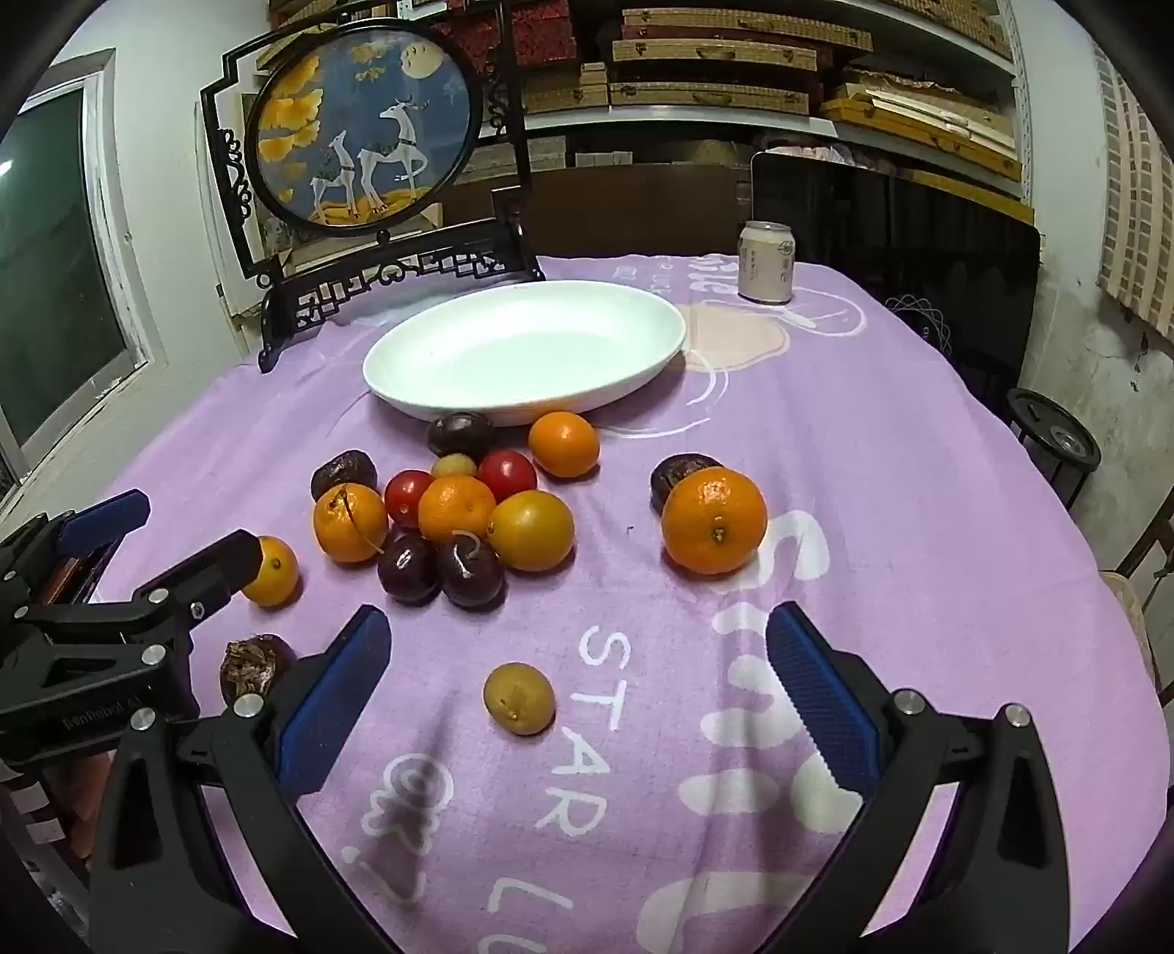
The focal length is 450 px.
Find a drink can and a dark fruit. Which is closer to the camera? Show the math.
Drink can: at (764, 243), depth ≈ 41.0 cm
Dark fruit: at (670, 468), depth ≈ 22.0 cm
Depths: 22.0 < 41.0
Closer: dark fruit
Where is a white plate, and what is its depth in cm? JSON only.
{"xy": [511, 352], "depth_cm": 37.4}
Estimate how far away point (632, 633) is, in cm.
17.1
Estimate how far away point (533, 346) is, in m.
0.38
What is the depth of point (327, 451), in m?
0.29
